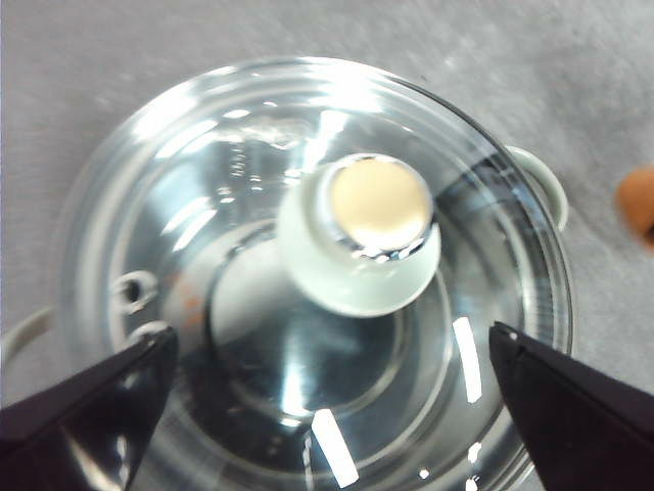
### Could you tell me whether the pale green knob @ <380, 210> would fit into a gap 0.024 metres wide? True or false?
false

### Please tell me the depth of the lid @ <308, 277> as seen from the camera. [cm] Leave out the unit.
18.0

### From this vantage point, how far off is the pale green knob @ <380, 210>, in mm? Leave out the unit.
171

